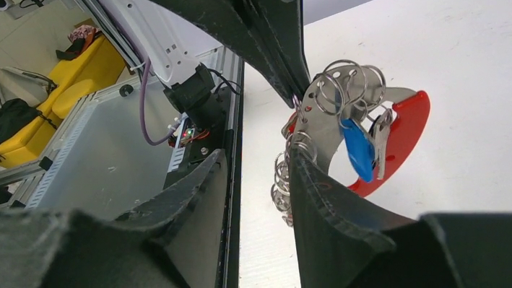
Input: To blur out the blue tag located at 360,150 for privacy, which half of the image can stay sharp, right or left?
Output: left
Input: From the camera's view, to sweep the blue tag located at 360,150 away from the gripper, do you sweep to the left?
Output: no
